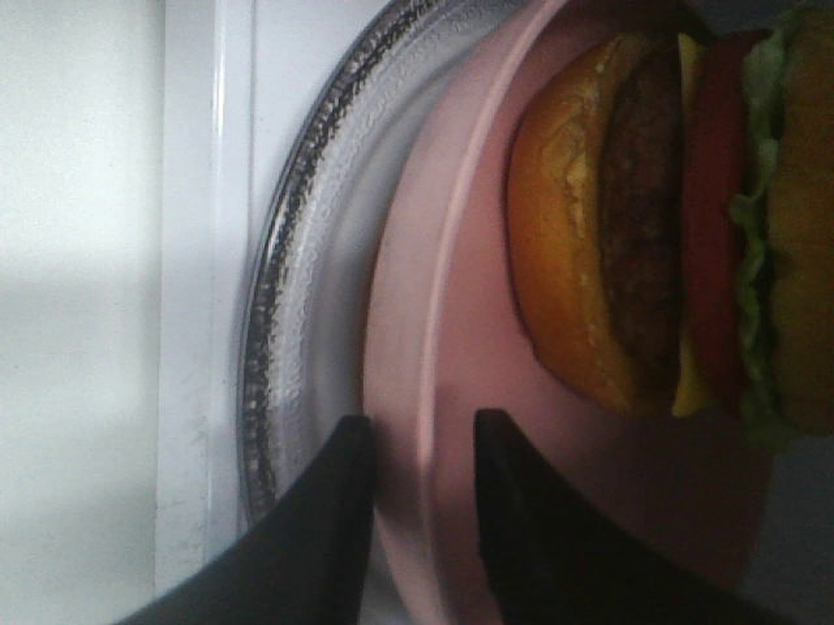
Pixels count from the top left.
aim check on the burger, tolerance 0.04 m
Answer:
nope
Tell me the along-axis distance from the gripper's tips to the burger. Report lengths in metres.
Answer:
about 0.05 m
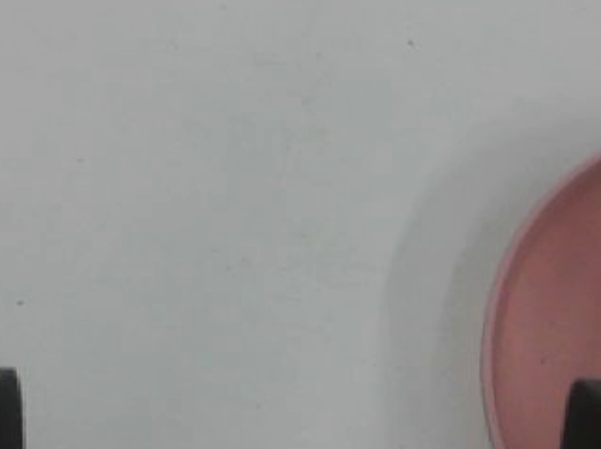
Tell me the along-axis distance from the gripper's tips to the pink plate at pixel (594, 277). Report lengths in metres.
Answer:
about 0.21 m
